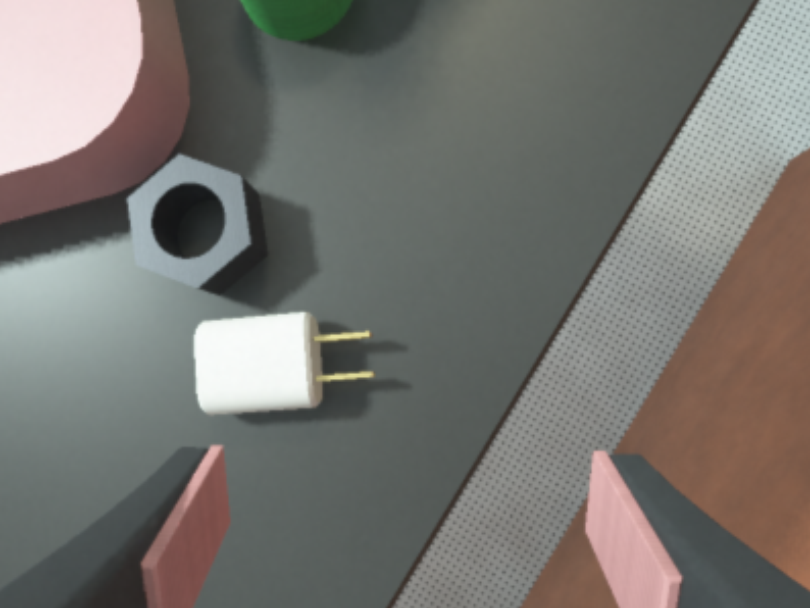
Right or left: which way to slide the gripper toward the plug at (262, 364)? left
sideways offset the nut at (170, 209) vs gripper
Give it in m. 0.080 left
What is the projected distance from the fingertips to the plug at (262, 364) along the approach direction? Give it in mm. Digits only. 86
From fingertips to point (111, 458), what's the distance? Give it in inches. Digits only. 5.9
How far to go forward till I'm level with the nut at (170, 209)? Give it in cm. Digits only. 11.6
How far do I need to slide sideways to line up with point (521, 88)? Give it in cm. 3.8 right
